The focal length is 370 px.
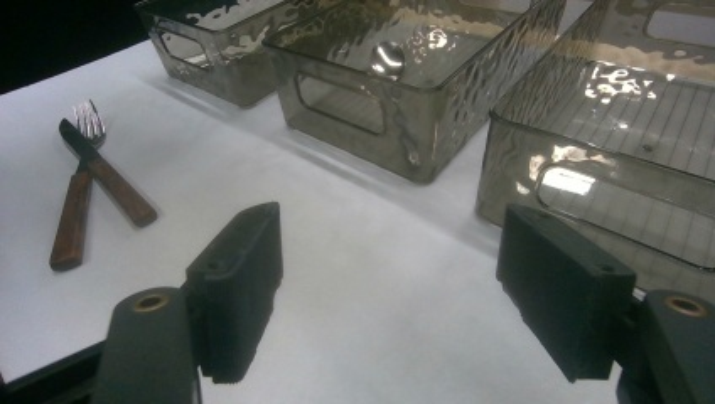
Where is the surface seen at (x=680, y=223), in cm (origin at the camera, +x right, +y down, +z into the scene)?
(19.5, 1.3, 22.0)

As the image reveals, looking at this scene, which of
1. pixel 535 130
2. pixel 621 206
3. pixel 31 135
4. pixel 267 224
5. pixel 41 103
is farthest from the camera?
pixel 41 103

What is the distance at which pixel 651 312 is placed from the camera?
6.1cm

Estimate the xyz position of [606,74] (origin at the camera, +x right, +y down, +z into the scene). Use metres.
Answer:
(0.235, -0.120, 0.343)

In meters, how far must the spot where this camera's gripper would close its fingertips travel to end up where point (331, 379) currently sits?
0.104

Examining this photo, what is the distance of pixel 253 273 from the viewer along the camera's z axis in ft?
0.249

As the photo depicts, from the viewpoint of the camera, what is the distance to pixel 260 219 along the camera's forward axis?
3.41 inches

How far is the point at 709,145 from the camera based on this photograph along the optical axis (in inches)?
10.53

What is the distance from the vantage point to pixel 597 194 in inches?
9.47

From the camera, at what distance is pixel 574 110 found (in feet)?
1.022

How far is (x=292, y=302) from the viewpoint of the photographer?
207mm

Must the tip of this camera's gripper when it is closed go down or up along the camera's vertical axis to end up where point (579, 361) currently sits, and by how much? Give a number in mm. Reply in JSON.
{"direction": "down", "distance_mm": 25}

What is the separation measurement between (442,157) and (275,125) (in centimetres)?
15.9

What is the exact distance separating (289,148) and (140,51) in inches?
12.88

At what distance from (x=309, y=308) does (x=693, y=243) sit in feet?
0.732

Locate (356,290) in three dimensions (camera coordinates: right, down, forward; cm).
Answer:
(0.0, 5.0, 20.9)

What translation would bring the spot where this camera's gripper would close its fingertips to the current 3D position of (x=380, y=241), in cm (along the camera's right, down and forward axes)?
(0.6, 1.8, 12.0)

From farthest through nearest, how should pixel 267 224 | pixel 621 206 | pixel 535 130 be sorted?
1. pixel 621 206
2. pixel 535 130
3. pixel 267 224

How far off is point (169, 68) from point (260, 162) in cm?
20.6

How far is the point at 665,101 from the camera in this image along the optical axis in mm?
310

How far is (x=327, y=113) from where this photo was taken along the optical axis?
28.9 centimetres

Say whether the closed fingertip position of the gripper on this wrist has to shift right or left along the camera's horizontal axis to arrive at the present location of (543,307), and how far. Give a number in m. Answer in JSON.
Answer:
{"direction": "right", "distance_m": 0.033}

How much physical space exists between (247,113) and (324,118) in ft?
0.349

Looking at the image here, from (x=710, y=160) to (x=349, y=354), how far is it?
11.15 inches

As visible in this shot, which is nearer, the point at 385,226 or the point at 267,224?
the point at 267,224

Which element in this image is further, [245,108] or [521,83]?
[245,108]
